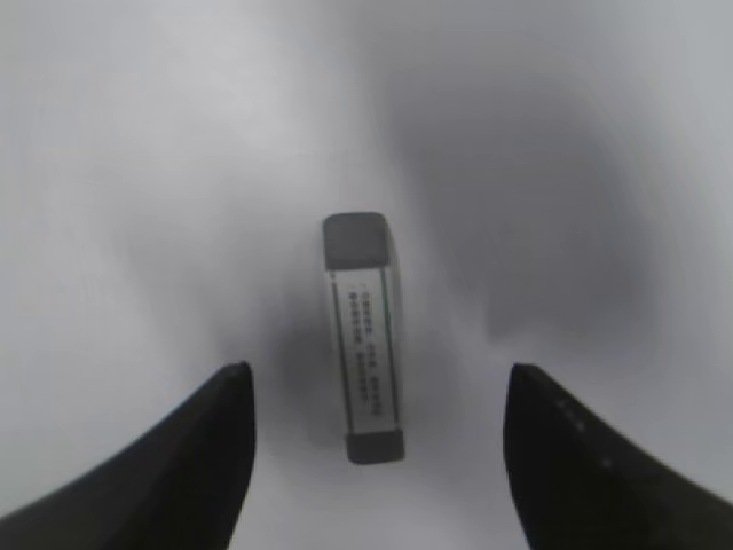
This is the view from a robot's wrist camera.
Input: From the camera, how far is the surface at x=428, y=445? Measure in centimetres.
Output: 16.1
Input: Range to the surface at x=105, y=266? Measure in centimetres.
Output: 14.0
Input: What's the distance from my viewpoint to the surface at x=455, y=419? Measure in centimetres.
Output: 15.8
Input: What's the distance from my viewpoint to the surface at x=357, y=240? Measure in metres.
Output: 0.136
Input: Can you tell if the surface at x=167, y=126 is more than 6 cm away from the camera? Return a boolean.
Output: true
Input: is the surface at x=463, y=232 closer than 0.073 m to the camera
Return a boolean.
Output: false
